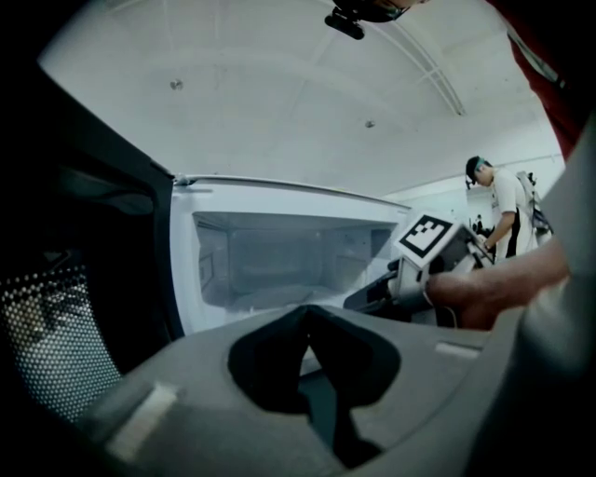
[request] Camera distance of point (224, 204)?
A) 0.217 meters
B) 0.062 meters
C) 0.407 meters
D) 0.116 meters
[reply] D) 0.116 meters
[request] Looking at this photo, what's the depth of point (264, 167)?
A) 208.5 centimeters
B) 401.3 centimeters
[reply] B) 401.3 centimeters
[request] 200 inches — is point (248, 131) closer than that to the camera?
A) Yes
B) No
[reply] A) Yes
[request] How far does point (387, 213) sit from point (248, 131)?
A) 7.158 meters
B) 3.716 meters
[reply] B) 3.716 meters
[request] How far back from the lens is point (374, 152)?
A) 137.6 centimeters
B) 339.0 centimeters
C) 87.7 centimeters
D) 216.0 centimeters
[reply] B) 339.0 centimeters
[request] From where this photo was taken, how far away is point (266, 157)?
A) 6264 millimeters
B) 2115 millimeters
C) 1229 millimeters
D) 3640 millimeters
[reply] D) 3640 millimeters
